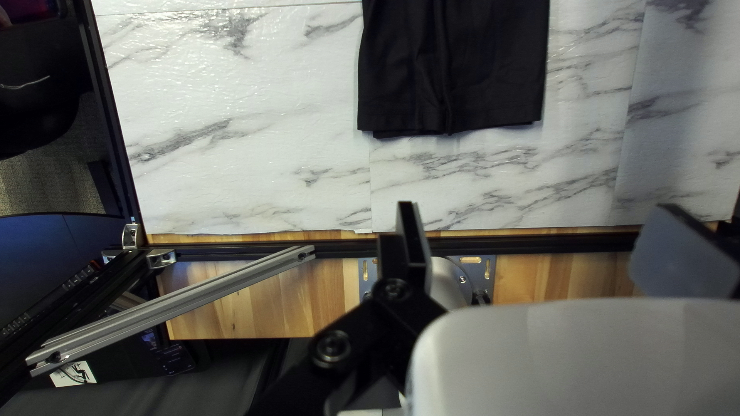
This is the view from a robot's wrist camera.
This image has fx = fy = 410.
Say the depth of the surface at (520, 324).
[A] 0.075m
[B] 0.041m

A

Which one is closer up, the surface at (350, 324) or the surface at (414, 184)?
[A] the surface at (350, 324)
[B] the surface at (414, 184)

A

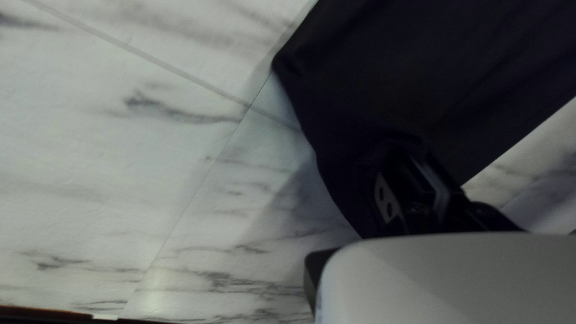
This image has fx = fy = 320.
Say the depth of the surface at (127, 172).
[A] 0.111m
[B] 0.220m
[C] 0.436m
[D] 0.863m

B

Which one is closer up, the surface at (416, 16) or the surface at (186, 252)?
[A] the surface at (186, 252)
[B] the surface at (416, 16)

B

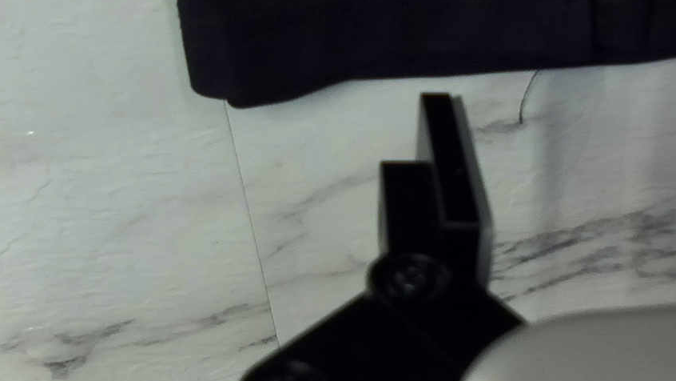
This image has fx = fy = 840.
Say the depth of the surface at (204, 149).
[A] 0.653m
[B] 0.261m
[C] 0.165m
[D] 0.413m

B

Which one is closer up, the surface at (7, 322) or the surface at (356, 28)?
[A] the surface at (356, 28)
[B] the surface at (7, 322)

A

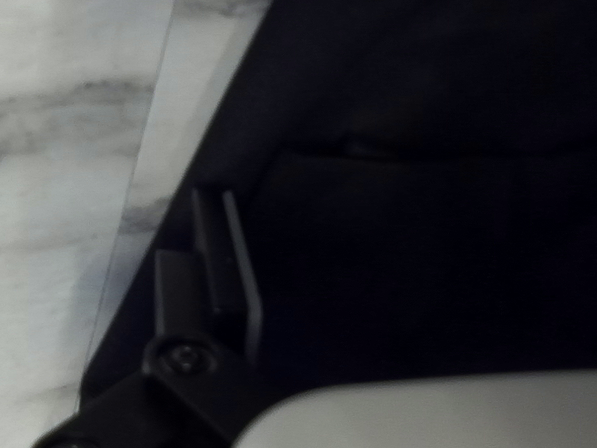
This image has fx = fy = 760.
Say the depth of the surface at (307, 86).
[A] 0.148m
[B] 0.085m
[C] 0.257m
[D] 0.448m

A

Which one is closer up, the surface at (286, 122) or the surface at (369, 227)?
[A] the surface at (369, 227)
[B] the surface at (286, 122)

B

